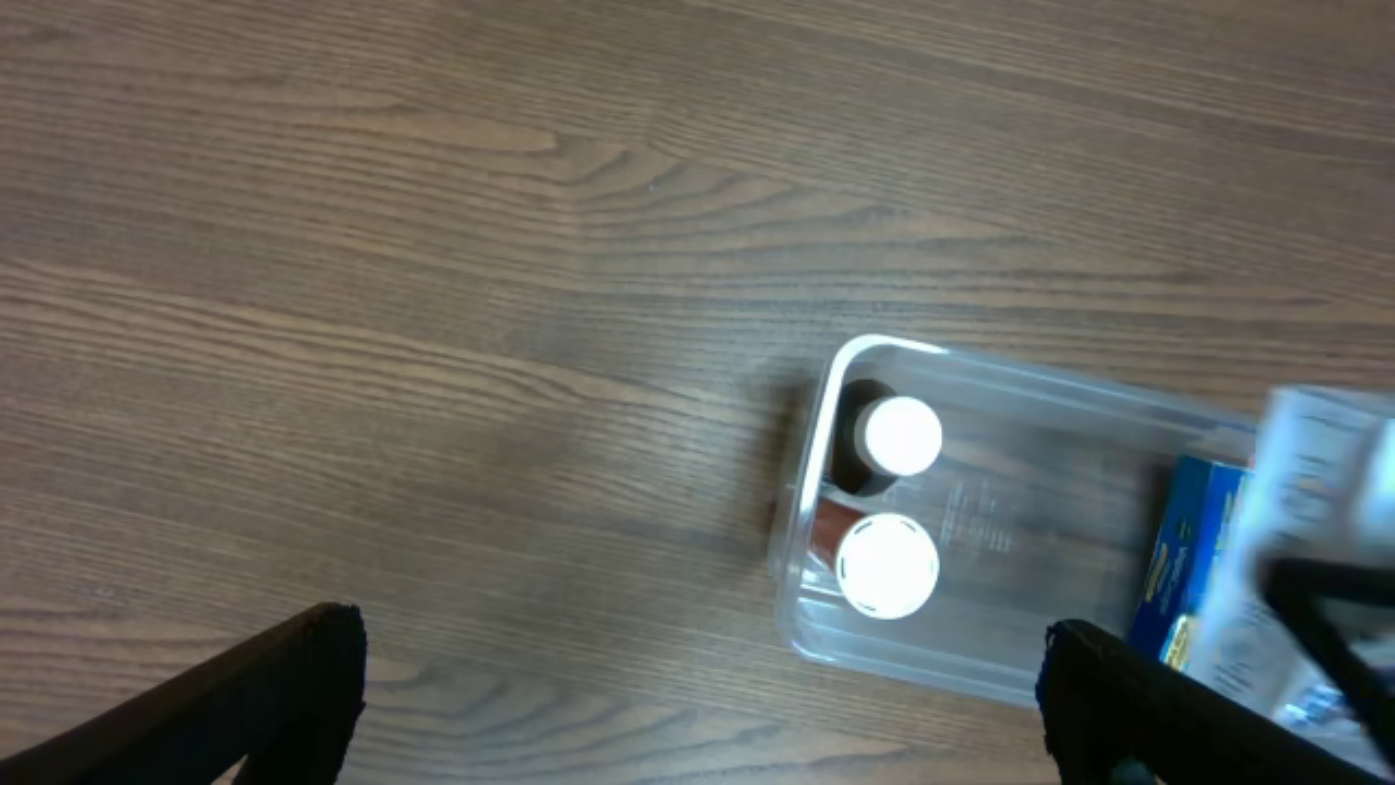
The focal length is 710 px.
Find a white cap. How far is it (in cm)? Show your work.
Pixel: (888, 557)
Opposite edges: (850, 602), (923, 529)
Size in the image = √((923 − 850)² + (602 − 529)²) = 103 px
Real size ≈ 3.4 cm
Depth = focal length × real size / size in the image = 710 × 3.4 / 103 = 23.4 cm
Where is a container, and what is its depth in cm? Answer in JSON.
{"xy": [1038, 493], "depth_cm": 38.5}
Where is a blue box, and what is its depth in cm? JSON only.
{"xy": [1208, 482], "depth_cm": 34.9}
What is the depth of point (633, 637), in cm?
36.3
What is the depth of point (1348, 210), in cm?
41.1
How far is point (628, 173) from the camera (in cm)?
37.9
